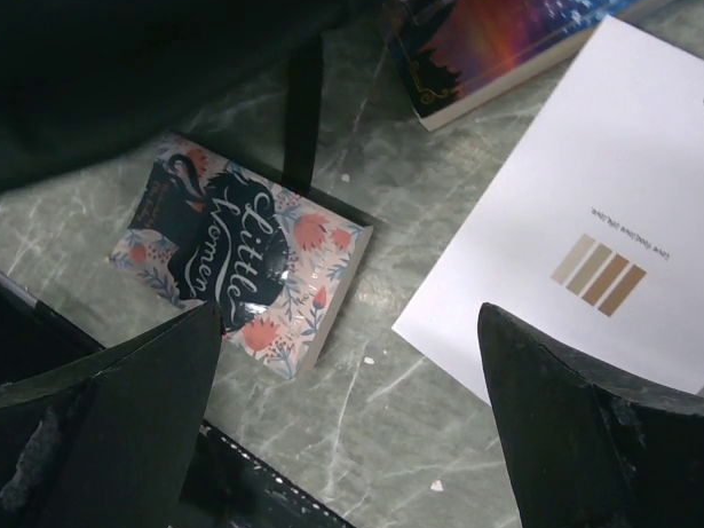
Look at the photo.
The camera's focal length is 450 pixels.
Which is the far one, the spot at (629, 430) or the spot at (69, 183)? spot at (69, 183)
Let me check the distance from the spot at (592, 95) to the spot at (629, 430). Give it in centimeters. 23
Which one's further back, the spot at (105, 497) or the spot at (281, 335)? spot at (281, 335)
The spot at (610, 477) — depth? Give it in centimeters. 7
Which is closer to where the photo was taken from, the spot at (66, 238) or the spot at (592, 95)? spot at (592, 95)
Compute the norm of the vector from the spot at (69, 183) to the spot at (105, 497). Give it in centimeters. 47
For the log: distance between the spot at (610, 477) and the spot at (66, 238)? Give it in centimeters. 53
